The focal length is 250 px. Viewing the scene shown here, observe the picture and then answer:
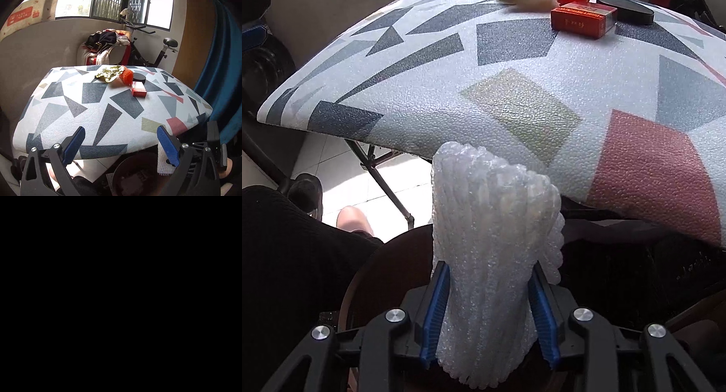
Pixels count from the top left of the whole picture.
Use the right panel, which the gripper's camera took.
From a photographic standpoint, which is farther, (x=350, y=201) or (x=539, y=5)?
(x=350, y=201)

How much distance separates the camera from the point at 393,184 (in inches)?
31.49

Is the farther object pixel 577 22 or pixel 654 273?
pixel 654 273

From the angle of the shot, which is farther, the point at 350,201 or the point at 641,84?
the point at 350,201

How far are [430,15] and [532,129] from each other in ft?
1.111

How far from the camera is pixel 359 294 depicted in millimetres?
258

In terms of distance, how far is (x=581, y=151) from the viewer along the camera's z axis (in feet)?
0.417

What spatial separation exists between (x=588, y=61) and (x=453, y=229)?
17.5 cm

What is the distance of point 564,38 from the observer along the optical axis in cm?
21.0

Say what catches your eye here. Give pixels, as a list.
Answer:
- white foam net sleeve (491, 239)

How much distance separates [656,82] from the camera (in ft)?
0.506

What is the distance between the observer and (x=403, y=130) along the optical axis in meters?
0.164

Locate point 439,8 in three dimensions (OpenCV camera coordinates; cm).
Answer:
(-8.2, -34.1, 35.7)

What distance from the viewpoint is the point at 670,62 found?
0.570 ft

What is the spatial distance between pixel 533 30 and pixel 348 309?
14.65 inches

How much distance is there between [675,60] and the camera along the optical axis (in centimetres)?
17.7

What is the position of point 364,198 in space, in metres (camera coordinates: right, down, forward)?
(-0.402, 0.005, 0.788)

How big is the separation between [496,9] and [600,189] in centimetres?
32.5
